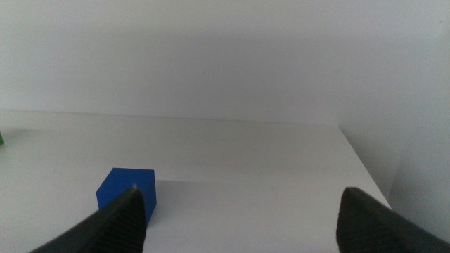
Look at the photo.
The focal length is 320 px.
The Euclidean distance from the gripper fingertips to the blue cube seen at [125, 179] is 280 millimeters.
